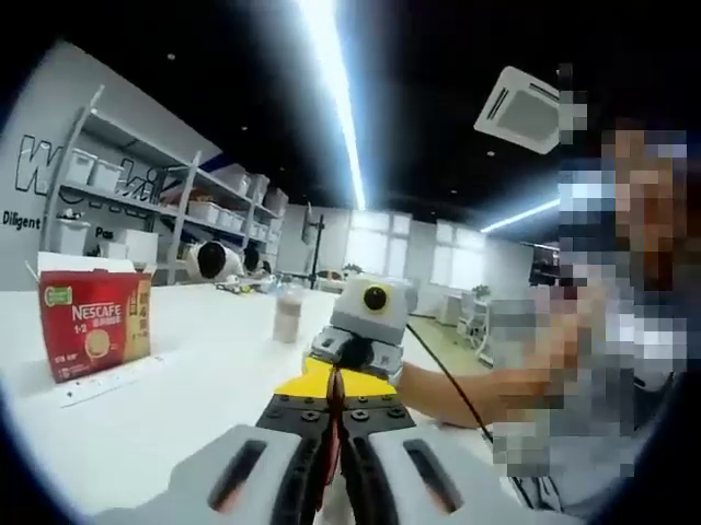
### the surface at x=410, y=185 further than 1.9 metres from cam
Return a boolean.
true

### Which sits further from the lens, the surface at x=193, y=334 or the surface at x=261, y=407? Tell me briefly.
It's the surface at x=193, y=334.

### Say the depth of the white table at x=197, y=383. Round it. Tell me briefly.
Maybe 0.3 metres.

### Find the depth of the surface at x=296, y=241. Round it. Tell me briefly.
Somewhere near 5.0 metres.

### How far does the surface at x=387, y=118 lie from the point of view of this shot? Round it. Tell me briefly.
I'd estimate 2.1 metres.

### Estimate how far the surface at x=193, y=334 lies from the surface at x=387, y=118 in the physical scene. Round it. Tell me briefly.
I'd say 2.6 metres.

